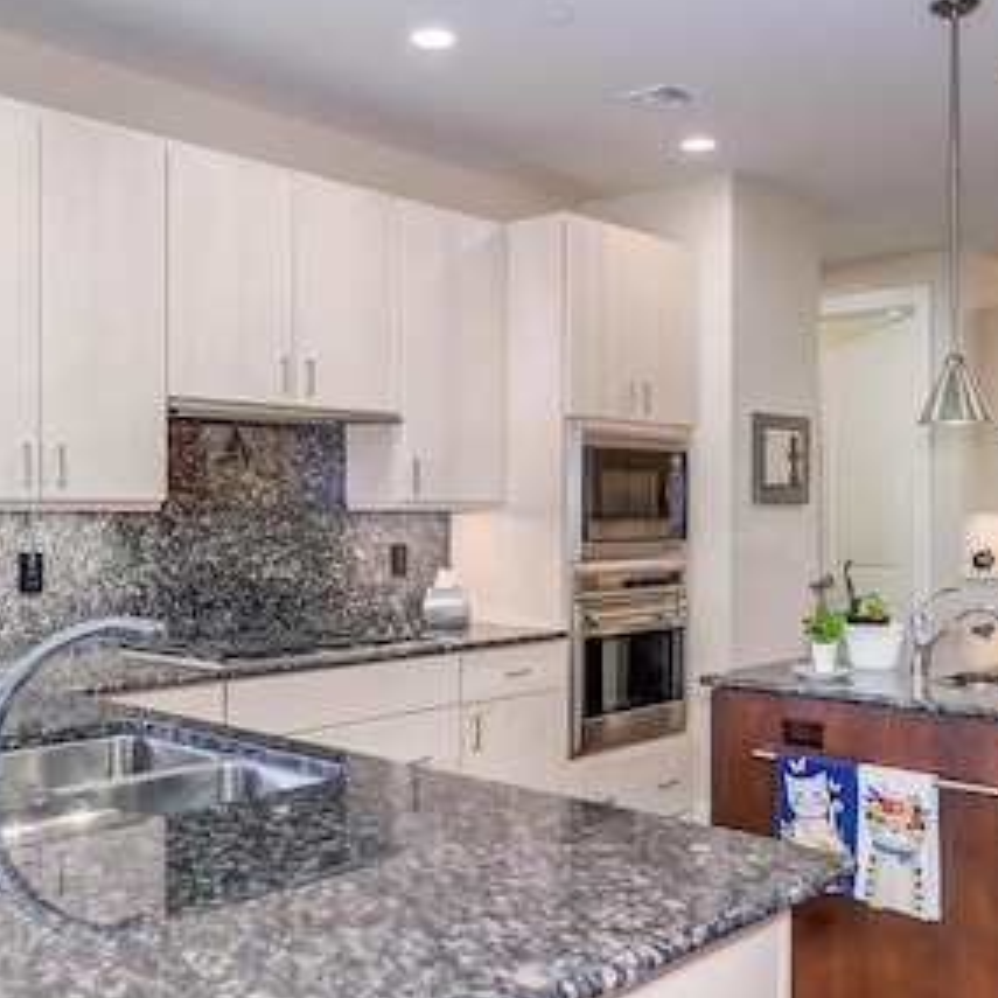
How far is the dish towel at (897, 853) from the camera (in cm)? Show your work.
Opposite edges: (902, 768), (897, 913)
Actual size ≈ 32.1 cm
Size in the image = √((902 − 897)² + (913 − 768)²) = 145 px
Focal length ≈ 1230 px
Depth = focal length × actual size ÷ size in the image = 1230 × 32.1 ÷ 145 = 272.3 cm
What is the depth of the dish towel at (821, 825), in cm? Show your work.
Opposite edges: (828, 756), (828, 890)
Actual size ≈ 31.1 cm
Size in the image = 890 − 756 = 134 px
Depth = focal length × actual size ÷ size in the image = 1230 × 31.1 ÷ 134 = 285.5 cm
